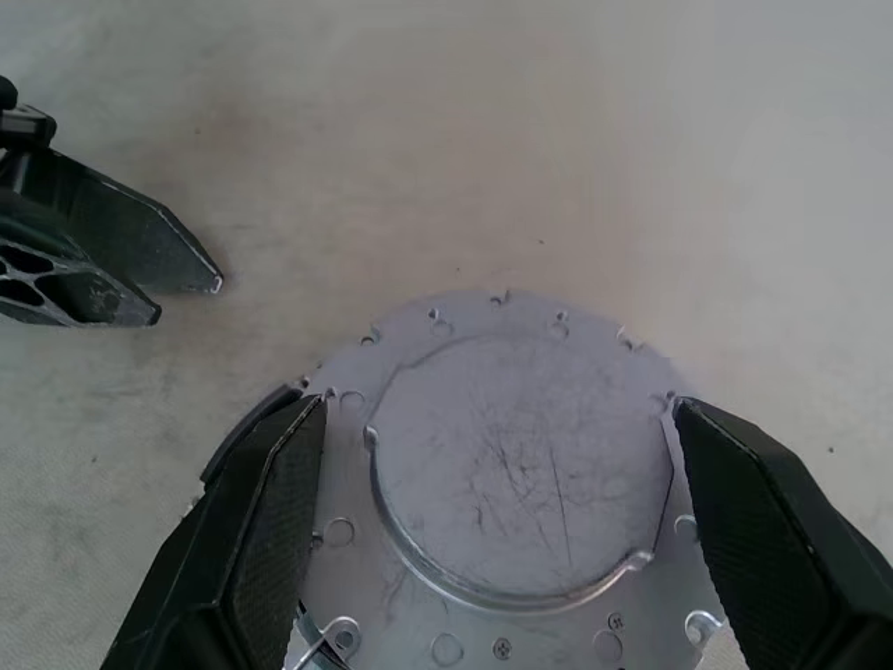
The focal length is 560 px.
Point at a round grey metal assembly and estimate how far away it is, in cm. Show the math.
Position in the image: (507, 522)
Edges: (320, 480), (684, 480)
Span in the image = 684 - 320 = 364 px
Physical span: about 6.5 cm
Distance = focal length * physical span / span in the image = 560 * 6.5 / 364 = 10.0 cm
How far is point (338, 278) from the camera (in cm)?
17.6
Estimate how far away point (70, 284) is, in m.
0.123
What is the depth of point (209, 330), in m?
0.165
